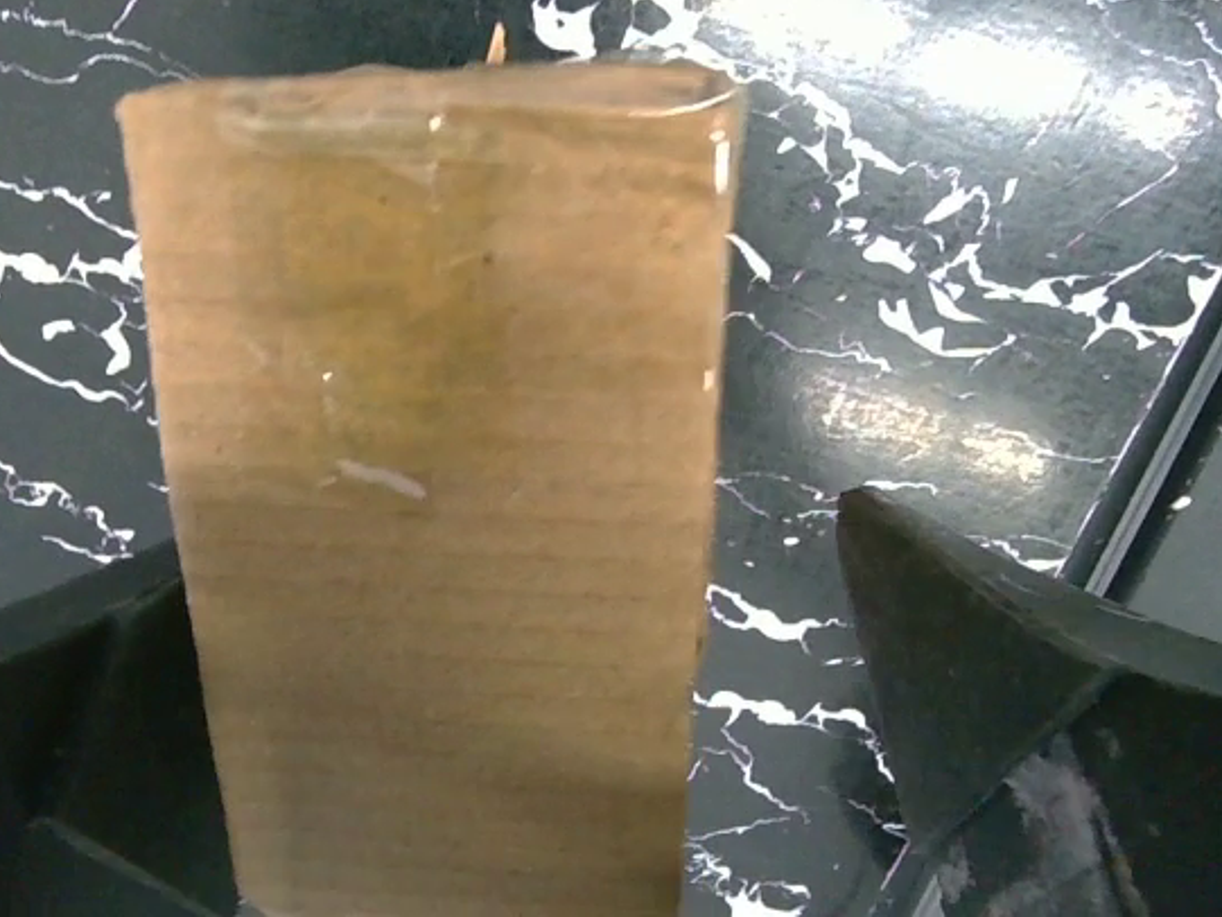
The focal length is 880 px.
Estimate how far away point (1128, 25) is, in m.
0.225
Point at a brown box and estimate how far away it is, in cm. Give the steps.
Location: (437, 290)
Edges: (170, 490), (710, 490)
Size in pixels = 710 - 170 = 540 px
True size ≈ 5.3 cm
Distance from the camera = focal length × true size / size in pixels = 880 × 5.3 / 540 = 8.6 cm
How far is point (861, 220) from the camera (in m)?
0.246
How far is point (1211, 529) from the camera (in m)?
0.262
